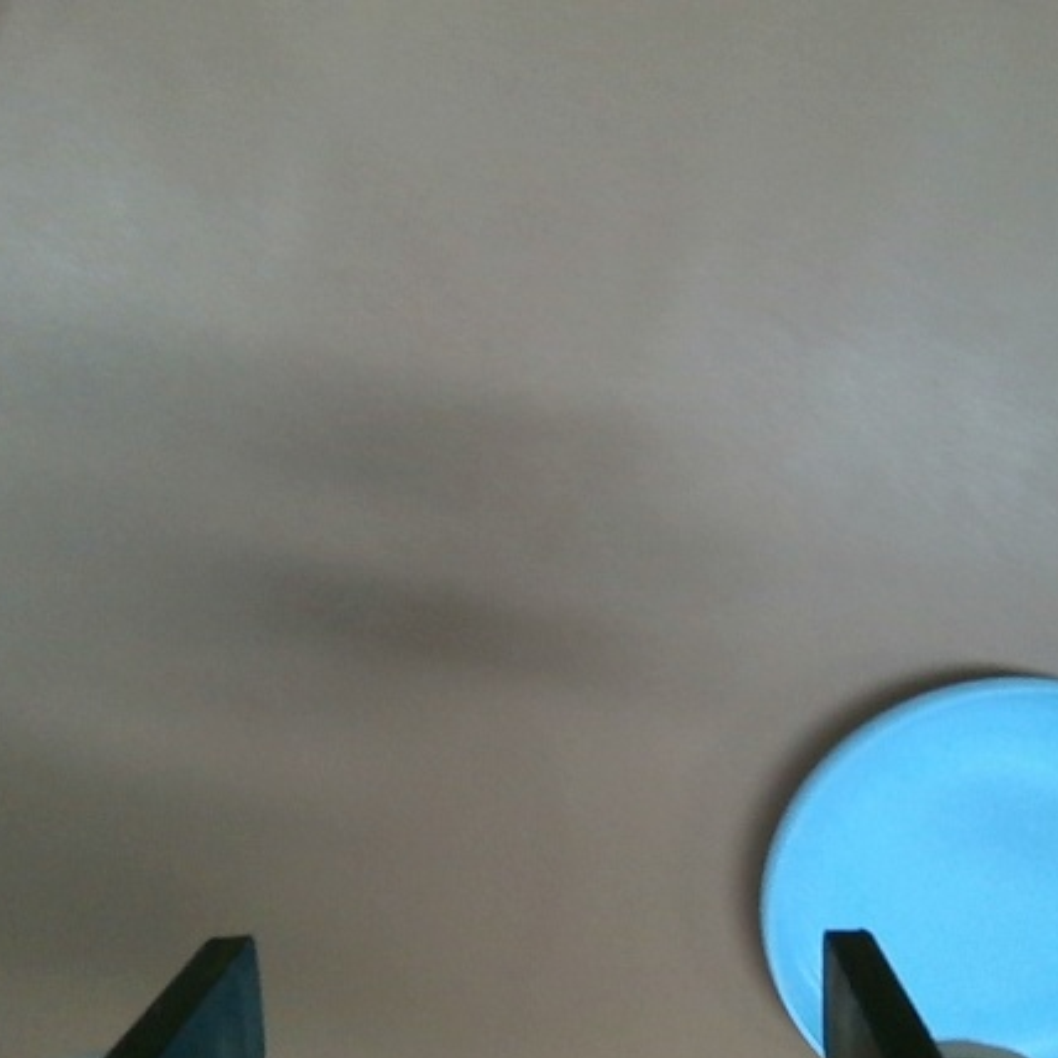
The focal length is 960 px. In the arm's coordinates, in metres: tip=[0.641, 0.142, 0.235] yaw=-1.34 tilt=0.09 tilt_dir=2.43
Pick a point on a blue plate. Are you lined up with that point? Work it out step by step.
Blue plate: pixel (1049, 859)
Where the gripper would land: (617, 643)
Offset right in the image ≈ 0.181 m
Offset up in the image ≈ -0.093 m
Image right, in the arm's axes = (cos(yaw), sin(yaw)) = (cos(-1.34), sin(-1.34)) = (0.229, -0.973)
Image up, in the arm's axes = (-sin(yaw), cos(yaw)) = (0.973, 0.229)
Move = offset right · image right + offset up · image up = 0.181 · (0.229, -0.973) + (-0.093) · (0.973, 0.229) = (-0.049, -0.197) m
New position = tip + move = (0.641, 0.142) + (-0.049, -0.197) = (0.592, -0.055) m
Distance to move = √((-0.049)² + (-0.197)²) = 0.203 m
Lined up (within 0.02 m)? 0.203 ≥ 0.02, so no
